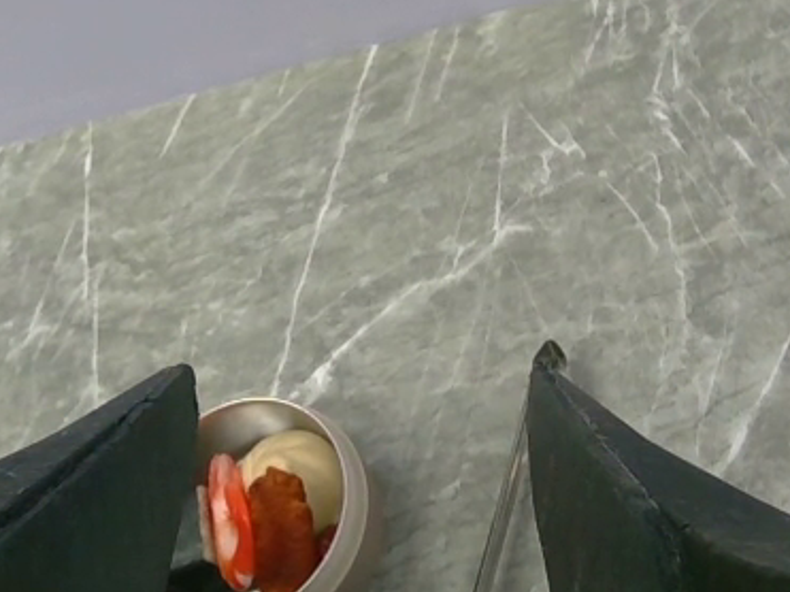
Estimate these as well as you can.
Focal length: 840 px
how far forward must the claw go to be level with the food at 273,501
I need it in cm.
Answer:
8.7 cm ahead.
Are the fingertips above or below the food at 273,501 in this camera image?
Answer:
The fingertips appear above the food at 273,501 in the camera image.
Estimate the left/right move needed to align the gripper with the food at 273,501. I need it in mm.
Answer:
About 47 mm left, I think.
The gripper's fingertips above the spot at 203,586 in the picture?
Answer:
Yes.
